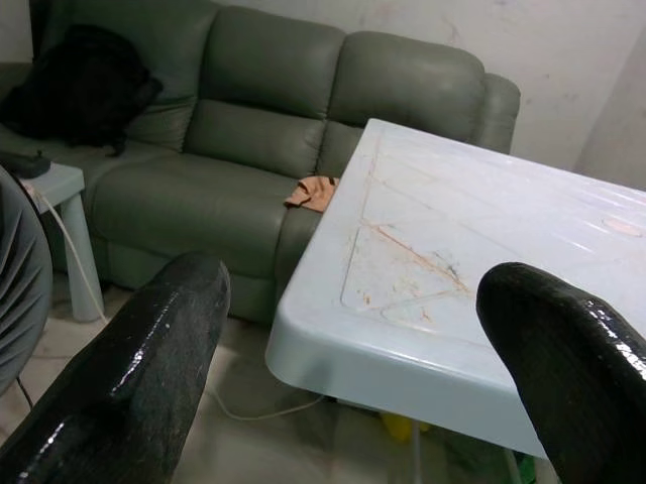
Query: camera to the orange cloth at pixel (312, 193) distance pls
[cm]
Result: 115.4 cm
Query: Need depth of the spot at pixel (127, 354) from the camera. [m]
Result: 0.061 m
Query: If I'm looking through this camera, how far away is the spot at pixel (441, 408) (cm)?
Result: 24.0 cm
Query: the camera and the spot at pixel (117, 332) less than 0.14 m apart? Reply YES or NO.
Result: YES
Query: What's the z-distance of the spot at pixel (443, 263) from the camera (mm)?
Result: 351 mm
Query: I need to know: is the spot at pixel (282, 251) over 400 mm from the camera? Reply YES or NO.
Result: YES
